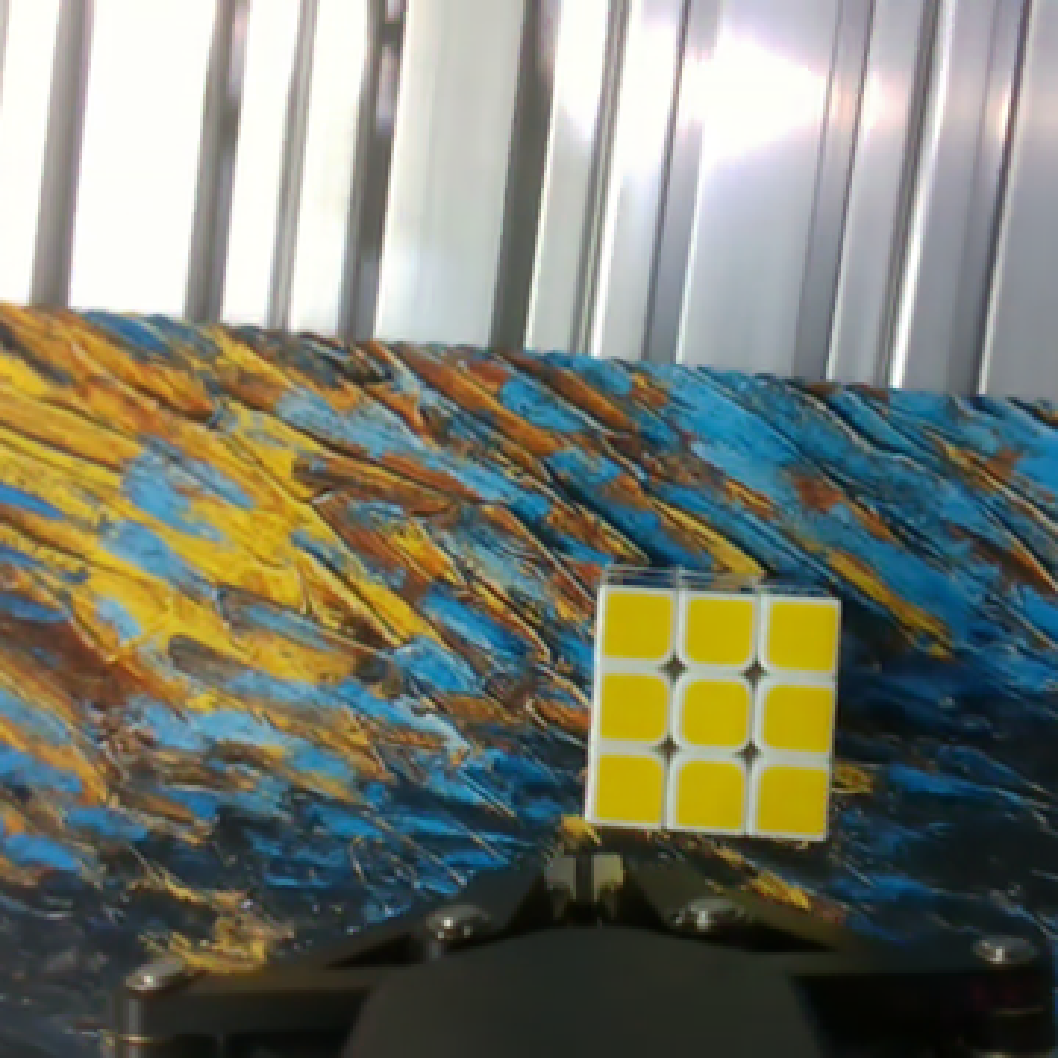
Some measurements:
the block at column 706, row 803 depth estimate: 0.336 m
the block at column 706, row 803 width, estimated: 0.019 m
